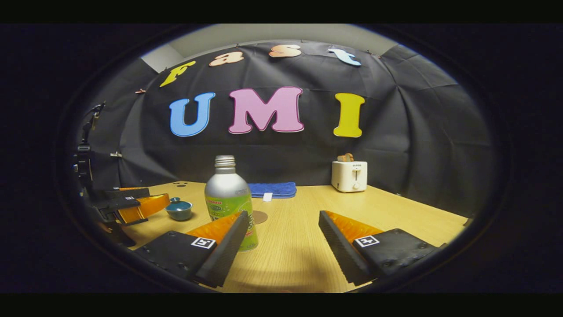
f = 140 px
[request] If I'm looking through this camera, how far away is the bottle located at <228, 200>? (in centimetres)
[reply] Maybe 14.9 centimetres.
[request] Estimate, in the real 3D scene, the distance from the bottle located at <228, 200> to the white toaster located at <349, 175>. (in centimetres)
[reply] Approximately 46.3 centimetres.
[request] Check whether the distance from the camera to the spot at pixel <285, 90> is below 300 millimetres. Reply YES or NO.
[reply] NO.
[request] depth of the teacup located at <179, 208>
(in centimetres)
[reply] The depth is 23.5 centimetres.
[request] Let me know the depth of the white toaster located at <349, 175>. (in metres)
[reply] Somewhere near 0.486 metres.
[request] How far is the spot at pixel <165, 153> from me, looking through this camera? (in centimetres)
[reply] Around 56.9 centimetres.
